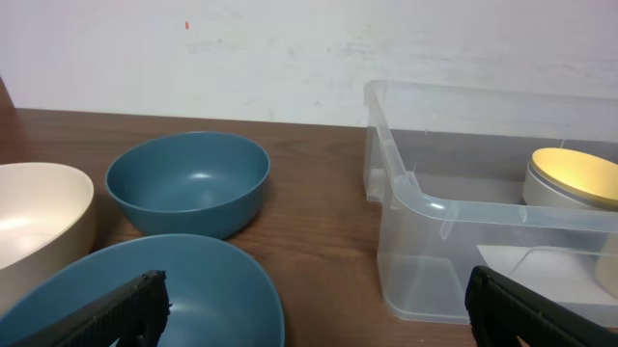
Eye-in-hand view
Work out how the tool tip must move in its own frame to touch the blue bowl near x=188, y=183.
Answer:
left: 15.8 cm, down: 11.7 cm and forward: 28.6 cm
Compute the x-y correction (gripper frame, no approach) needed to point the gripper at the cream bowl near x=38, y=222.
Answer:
left: 29.1 cm and down: 12.0 cm
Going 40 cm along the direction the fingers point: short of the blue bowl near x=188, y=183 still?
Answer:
no
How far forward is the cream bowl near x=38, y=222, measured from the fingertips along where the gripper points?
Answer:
20.3 cm
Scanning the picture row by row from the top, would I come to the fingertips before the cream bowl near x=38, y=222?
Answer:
no
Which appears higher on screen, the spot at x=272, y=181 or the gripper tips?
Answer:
the spot at x=272, y=181
